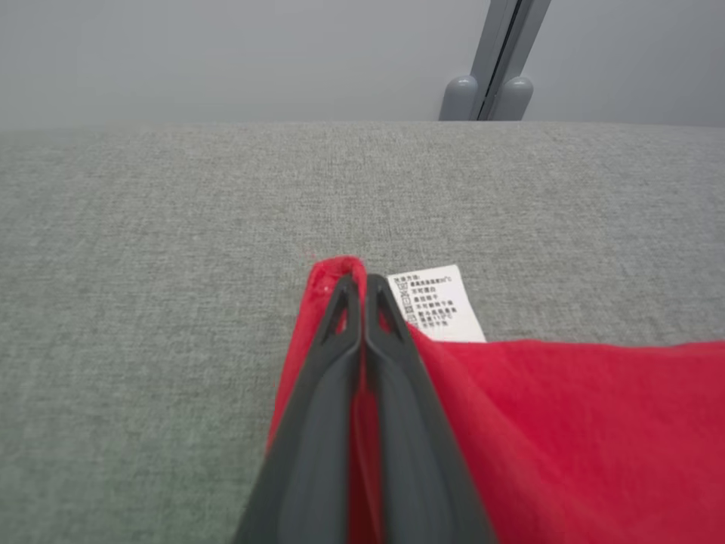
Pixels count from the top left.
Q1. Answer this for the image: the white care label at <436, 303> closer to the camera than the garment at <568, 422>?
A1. no

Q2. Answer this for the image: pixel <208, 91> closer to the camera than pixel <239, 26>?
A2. no

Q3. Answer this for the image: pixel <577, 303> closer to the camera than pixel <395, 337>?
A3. no

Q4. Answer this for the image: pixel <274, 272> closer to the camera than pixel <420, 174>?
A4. yes

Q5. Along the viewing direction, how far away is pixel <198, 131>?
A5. I'd say 0.202 meters.

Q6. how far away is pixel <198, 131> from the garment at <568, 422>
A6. That's roughly 0.216 meters.

